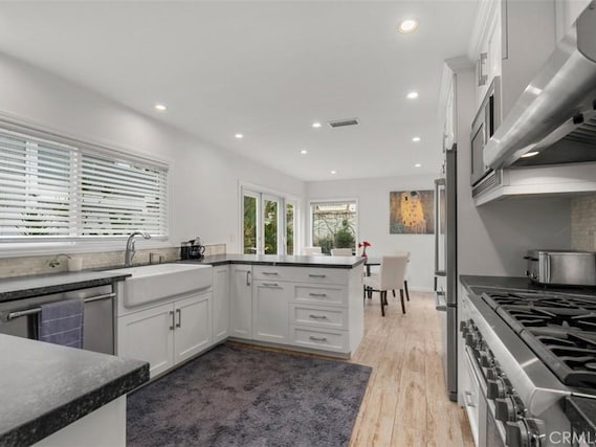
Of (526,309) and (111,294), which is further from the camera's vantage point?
(111,294)

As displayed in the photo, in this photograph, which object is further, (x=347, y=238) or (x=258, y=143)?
(x=347, y=238)

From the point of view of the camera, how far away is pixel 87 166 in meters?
2.80

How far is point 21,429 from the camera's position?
465 mm

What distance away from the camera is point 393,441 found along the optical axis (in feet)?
5.82

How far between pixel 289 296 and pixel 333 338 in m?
0.58

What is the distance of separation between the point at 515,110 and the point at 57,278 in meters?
2.65

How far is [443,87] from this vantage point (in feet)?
8.41

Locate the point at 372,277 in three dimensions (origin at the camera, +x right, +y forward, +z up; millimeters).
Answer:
(1180, 4858, -860)

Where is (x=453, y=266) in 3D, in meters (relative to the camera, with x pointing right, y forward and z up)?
(1.14, 2.23, -0.31)

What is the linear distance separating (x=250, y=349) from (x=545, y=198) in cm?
282

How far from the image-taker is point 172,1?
1.70 meters

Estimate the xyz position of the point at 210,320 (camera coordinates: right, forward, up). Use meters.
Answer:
(-0.86, 3.11, -0.96)

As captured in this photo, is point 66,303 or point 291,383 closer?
point 66,303

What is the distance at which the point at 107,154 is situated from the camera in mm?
2951

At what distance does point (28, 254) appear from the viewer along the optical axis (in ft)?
7.61

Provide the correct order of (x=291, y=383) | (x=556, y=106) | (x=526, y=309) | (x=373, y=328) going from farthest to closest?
(x=373, y=328)
(x=291, y=383)
(x=526, y=309)
(x=556, y=106)

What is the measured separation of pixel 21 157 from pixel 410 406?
3.29 metres

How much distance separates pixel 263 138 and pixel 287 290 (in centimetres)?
205

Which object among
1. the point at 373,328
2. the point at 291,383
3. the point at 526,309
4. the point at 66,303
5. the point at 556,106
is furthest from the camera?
the point at 373,328

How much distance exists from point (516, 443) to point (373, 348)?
2606 millimetres

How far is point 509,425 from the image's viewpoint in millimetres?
752

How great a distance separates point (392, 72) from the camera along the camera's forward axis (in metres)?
2.36
